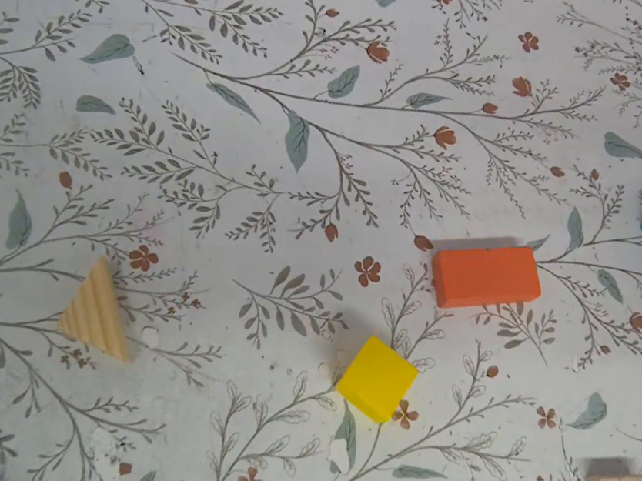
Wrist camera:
Toward which side of the frame must the orange brick at (477, 277) be moved to get to the yellow cube at (379, 376)? Say left or right. Answer in JSON.
=> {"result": "left"}
which way does the yellow cube at (379, 376) move in the image to get to the orange brick at (477, 277), up or down? Answer in JSON.
=> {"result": "up"}
Looking at the gripper camera image, is the yellow cube at (379, 376) wider than 5 cm? Answer in JSON.
=> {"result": false}
